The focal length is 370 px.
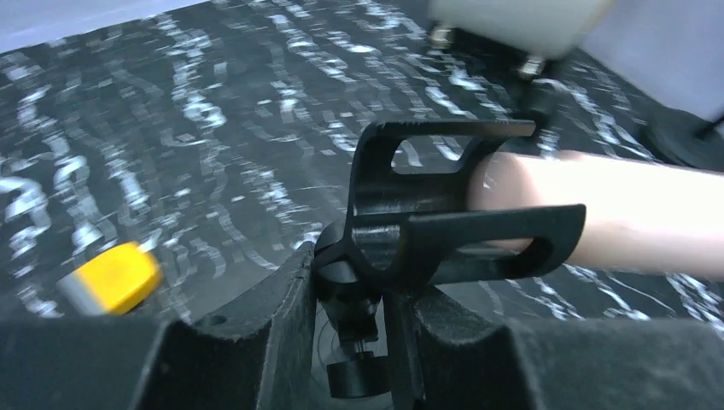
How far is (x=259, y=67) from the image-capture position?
42.8 centimetres

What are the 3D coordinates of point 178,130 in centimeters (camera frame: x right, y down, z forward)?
(-17.5, -7.8, 36.4)

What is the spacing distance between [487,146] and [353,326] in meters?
0.07

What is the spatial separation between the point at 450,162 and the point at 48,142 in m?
0.39

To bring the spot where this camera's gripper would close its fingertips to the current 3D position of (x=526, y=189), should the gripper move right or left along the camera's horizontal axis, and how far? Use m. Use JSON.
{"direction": "right", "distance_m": 0.041}

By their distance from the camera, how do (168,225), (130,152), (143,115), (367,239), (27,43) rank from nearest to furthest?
1. (367,239)
2. (168,225)
3. (130,152)
4. (143,115)
5. (27,43)

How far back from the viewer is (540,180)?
82 millimetres

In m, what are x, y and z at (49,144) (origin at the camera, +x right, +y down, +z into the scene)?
(-0.279, -0.058, 0.333)

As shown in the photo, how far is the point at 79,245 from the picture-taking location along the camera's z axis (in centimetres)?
29.0

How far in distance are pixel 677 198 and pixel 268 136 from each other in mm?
343

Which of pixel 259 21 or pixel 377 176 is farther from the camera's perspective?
pixel 259 21

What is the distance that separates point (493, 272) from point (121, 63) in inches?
18.04

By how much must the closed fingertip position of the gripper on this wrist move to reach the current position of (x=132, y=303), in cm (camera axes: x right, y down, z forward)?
(-15.9, 5.1, 11.6)

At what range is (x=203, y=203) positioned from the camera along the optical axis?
32.6 centimetres

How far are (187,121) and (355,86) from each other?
19.0 centimetres

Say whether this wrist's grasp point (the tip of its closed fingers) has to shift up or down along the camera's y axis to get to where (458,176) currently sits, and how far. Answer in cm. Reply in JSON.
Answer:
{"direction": "up", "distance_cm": 2.7}

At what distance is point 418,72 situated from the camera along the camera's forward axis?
18.42 inches

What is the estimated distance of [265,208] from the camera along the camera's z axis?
333 mm

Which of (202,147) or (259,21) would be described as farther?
(259,21)

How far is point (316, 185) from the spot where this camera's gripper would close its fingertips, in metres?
0.21

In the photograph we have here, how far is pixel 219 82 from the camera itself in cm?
40.6

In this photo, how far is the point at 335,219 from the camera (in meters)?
0.34

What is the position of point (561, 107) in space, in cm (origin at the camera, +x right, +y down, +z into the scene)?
(26.8, -13.2, 47.6)

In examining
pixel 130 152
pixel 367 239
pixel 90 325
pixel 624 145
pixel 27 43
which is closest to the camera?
pixel 90 325

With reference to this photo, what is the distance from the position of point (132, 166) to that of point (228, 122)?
0.10 metres

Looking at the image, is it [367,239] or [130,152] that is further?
[130,152]

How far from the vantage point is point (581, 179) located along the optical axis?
0.08 meters
